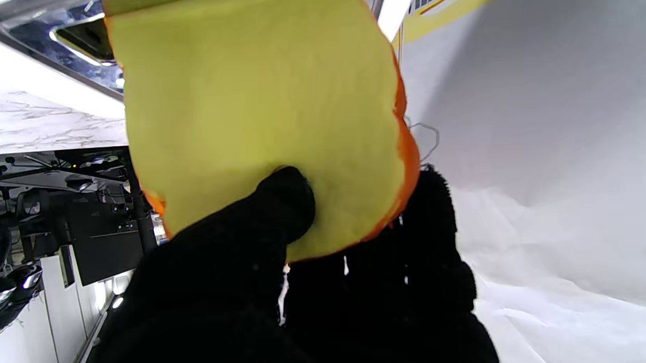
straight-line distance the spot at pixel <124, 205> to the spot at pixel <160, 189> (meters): 1.362
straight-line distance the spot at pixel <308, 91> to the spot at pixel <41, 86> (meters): 0.155
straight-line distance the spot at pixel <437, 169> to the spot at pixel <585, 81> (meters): 0.288
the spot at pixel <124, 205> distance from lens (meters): 1.221
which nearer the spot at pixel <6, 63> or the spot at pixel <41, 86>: spot at pixel <6, 63>
